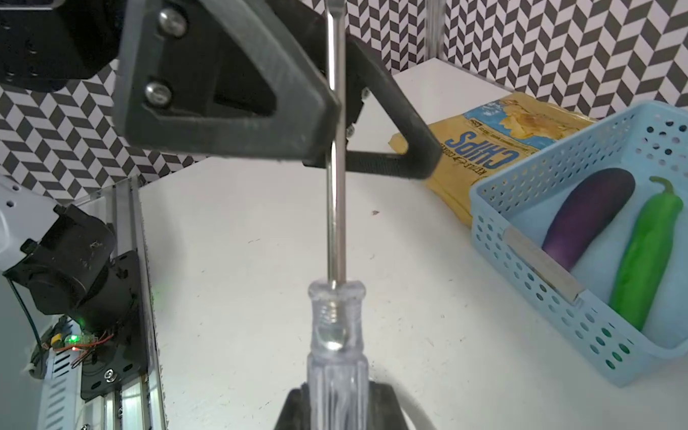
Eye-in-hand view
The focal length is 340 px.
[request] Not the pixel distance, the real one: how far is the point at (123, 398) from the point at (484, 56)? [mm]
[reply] 798
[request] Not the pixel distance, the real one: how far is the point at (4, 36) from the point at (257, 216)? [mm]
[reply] 370
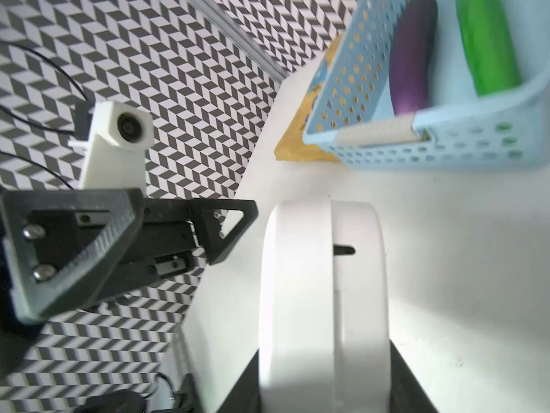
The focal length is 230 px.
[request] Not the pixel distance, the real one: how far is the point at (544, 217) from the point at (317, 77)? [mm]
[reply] 389
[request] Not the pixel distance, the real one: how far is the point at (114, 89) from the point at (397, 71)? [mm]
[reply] 576
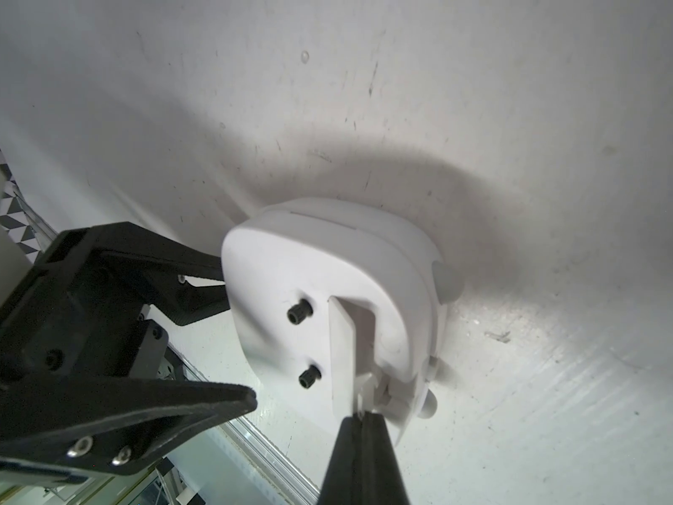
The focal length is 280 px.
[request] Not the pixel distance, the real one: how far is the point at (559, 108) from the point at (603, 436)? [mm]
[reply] 107
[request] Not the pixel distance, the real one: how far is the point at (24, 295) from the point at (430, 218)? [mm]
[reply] 172
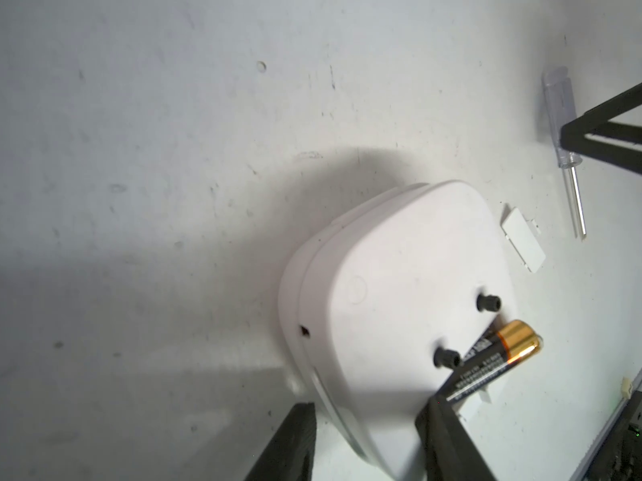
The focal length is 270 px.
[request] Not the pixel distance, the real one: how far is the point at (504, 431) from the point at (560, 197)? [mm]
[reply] 188
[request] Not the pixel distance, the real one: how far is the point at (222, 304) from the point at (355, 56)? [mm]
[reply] 112
